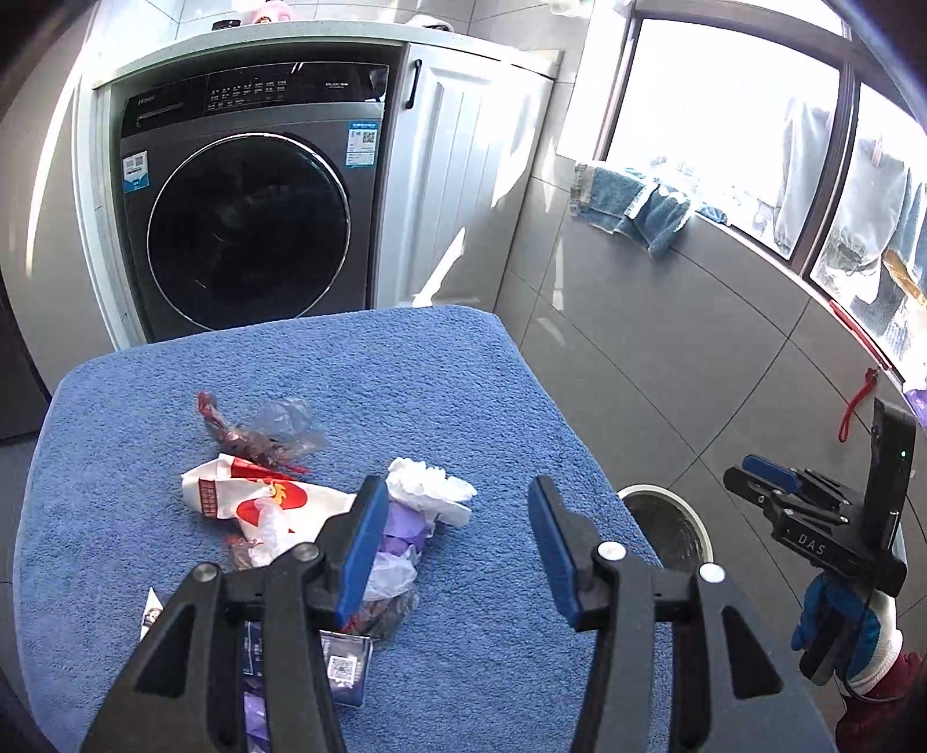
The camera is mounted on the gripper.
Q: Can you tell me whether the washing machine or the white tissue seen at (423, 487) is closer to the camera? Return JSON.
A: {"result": "white tissue"}
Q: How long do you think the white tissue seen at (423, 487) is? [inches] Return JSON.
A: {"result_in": 2.3}
